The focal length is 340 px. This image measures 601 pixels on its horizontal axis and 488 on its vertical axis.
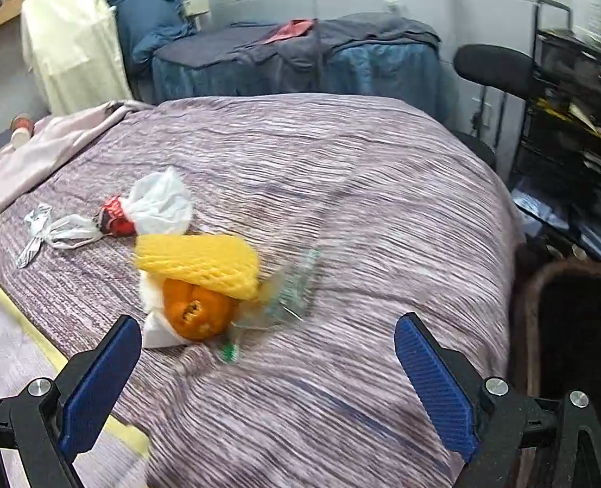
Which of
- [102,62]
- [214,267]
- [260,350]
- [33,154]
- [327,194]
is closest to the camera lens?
[260,350]

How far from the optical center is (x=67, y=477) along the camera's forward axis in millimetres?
39

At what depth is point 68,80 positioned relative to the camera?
1108mm

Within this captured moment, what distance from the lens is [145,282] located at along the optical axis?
23.0 cm

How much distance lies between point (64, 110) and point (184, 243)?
1.498m

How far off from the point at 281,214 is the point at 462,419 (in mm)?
234

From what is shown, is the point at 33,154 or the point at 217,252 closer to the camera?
the point at 217,252

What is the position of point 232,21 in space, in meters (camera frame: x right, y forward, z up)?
(-0.490, 2.129, 1.711)

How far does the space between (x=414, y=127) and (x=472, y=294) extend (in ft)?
0.669

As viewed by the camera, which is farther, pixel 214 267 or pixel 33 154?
pixel 33 154

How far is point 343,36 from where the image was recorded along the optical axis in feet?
2.498

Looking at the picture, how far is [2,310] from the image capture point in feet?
0.661

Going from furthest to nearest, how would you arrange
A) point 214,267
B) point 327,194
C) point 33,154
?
1. point 33,154
2. point 327,194
3. point 214,267

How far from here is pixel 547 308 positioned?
21.7 cm

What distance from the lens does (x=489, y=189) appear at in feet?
0.849

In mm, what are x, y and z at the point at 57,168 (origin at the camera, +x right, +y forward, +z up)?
(-461, 502, 140)

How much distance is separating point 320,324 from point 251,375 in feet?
0.156

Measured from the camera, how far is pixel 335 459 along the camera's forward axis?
0.393ft

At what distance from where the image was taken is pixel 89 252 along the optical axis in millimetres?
265

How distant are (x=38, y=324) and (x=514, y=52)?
109.1 cm

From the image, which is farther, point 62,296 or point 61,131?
point 61,131

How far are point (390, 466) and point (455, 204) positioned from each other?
187 mm

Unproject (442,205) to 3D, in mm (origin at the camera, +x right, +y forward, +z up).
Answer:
(106, 231, 27)
